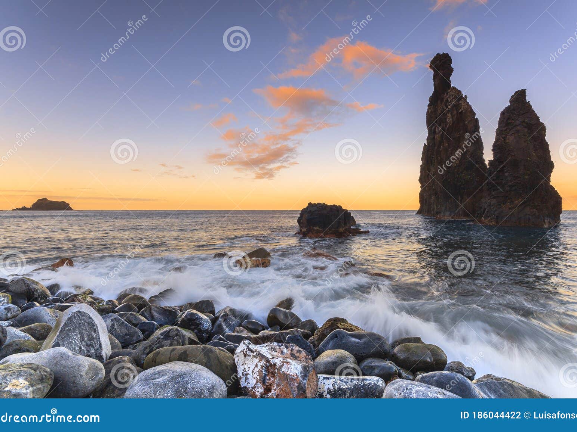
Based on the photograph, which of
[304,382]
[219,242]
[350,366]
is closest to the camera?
[304,382]

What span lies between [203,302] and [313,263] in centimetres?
917

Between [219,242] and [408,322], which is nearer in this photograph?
[408,322]

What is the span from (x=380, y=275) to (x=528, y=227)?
43732 millimetres

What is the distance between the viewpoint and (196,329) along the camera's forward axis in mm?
6343

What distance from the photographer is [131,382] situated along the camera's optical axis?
317 centimetres

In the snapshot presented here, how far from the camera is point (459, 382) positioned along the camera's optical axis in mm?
3544

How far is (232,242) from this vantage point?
27.5 meters

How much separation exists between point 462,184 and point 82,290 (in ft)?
227

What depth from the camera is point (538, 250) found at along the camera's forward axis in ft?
71.1

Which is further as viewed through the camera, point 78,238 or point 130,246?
point 78,238

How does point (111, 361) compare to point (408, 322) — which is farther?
point (408, 322)

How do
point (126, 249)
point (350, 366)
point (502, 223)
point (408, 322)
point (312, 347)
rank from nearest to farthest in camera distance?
point (350, 366), point (312, 347), point (408, 322), point (126, 249), point (502, 223)

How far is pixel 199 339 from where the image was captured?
20.5 ft

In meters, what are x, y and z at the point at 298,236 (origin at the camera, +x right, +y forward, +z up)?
(1.33, 33.51, -2.56)

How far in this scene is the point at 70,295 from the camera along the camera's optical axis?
9096 millimetres

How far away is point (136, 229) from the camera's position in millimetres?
41327

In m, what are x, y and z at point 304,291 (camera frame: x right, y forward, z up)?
(0.69, 11.17, -3.15)

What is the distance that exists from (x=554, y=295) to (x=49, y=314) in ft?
54.4

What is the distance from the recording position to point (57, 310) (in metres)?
6.63

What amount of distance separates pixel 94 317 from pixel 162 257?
1487cm

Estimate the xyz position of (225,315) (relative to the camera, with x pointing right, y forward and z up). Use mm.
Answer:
(-1645, 7029, -2614)

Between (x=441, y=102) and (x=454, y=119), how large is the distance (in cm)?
756
